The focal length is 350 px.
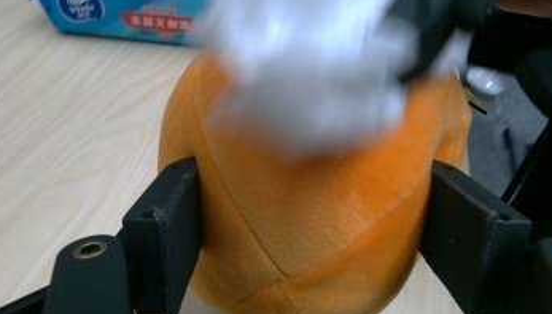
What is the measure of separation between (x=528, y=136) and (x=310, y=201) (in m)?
1.544

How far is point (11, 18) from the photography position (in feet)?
0.994

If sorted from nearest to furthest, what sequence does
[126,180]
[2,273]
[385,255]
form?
1. [385,255]
2. [2,273]
3. [126,180]

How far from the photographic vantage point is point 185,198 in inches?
3.09

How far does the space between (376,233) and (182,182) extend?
0.045 m

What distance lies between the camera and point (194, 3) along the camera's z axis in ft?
0.898

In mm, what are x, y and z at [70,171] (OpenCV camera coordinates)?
(-125, 9, 209)

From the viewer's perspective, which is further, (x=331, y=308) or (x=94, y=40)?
(x=94, y=40)

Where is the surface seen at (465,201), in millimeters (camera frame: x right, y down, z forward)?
(42, 10, 76)

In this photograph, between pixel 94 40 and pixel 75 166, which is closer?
pixel 75 166

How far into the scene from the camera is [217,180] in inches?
3.22

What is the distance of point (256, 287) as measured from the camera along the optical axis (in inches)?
3.16

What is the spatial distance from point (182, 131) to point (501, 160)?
137.0 cm

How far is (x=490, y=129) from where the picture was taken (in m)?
1.290

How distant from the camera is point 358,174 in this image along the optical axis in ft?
0.240

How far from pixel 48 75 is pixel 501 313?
30.6 centimetres

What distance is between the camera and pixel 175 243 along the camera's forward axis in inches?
2.89

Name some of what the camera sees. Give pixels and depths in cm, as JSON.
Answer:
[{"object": "orange plush ball", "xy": [306, 235], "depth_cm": 7.5}]
